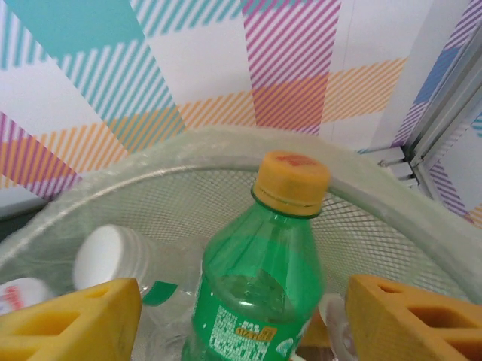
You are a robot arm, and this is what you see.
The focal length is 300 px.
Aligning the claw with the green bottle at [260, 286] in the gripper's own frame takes 0.01 meters right and 0.02 meters down.
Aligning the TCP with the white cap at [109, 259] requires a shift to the left.
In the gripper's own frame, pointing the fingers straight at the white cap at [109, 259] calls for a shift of 0.07 meters left and 0.03 meters down.
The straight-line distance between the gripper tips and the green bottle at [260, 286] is 0.03 meters.
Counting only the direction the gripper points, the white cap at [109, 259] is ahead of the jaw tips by 0.05 meters.
